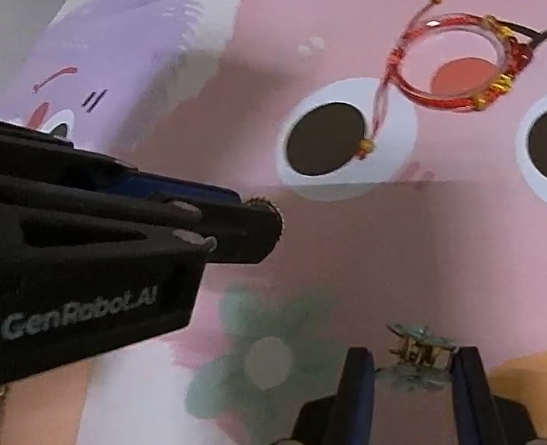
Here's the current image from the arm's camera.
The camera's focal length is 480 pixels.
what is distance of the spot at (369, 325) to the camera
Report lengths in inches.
Maybe 6.8 in.
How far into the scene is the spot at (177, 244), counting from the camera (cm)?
The depth is 9.2 cm.
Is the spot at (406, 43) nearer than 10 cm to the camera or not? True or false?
false
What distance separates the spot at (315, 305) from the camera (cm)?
It's 18.6 cm away.
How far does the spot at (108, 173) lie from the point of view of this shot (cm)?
Estimated at 14.0 cm.
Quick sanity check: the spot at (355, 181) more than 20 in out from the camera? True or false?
false
